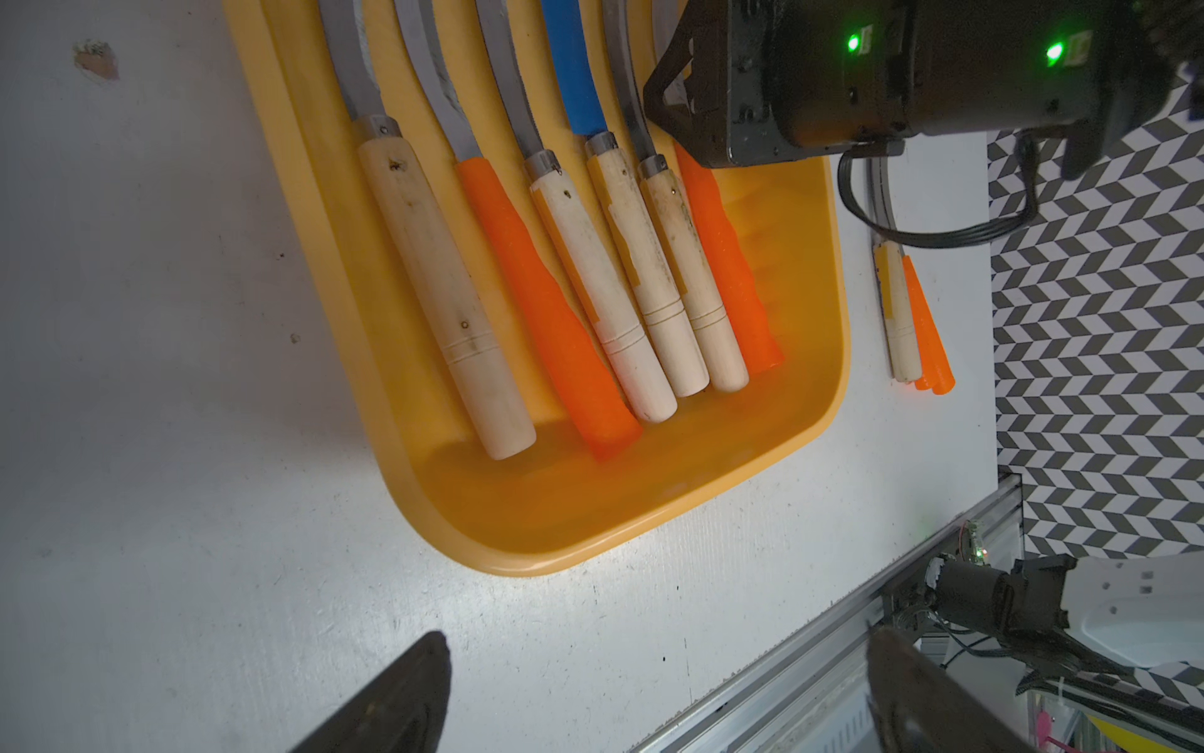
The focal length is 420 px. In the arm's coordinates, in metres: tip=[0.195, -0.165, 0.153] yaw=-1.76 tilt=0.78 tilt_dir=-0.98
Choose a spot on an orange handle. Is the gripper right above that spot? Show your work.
Orange handle: pixel (583, 383)
Spot straight below the gripper: (525, 558)
Error right in the image ≈ 0.048 m
Error up in the image ≈ 0.061 m
Image right, in the arm's axes = (cos(yaw), sin(yaw)) = (cos(-1.76), sin(-1.76)) = (-0.188, -0.982)
Image up, in the arm's axes = (-sin(yaw), cos(yaw)) = (0.982, -0.188)
Move = error right × image right + error up × image up = 0.048 × (-0.188, -0.982) + 0.061 × (0.982, -0.188) = (0.051, -0.059) m
Goal = tip + move = (0.195, -0.165) + (0.051, -0.059) = (0.246, -0.224) m
Distance to move = √(0.051² + (-0.059)²) = 0.078 m
Lined up (within 0.02 m)? 0.078 ≥ 0.02, so no
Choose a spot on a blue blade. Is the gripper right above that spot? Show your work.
Blue blade: pixel (570, 61)
Spot straight below the gripper: (525, 558)
Error right in the image ≈ 0.039 m
Error up in the image ≈ 0.214 m
Image right, in the arm's axes = (cos(yaw), sin(yaw)) = (cos(-1.76), sin(-1.76)) = (-0.188, -0.982)
Image up, in the arm's axes = (-sin(yaw), cos(yaw)) = (0.982, -0.188)
Move = error right × image right + error up × image up = 0.039 × (-0.188, -0.982) + 0.214 × (0.982, -0.188) = (0.203, -0.079) m
Goal = tip + move = (0.195, -0.165) + (0.203, -0.079) = (0.398, -0.244) m
Distance to move = √(0.203² + (-0.079)²) = 0.218 m
Lined up (within 0.02 m)? 0.218 ≥ 0.02, so no
